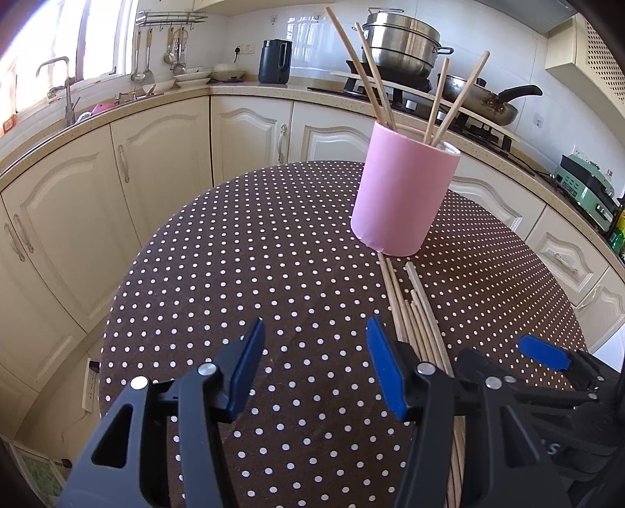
Query: Taking 20 cm as the threshold, is the frying pan seen at (484, 100) beyond it from the camera? Write 1 for yes and 0 for no.
Result: 1
Query: Okay, the black kettle seen at (275, 61) versus the round polka-dot table seen at (254, 274): which one's closer to the camera?
Result: round polka-dot table
Query: Need the closer of the pink cylindrical holder seen at (404, 195) and the point at (331, 181) to the camera.
Result: pink cylindrical holder seen at (404, 195)
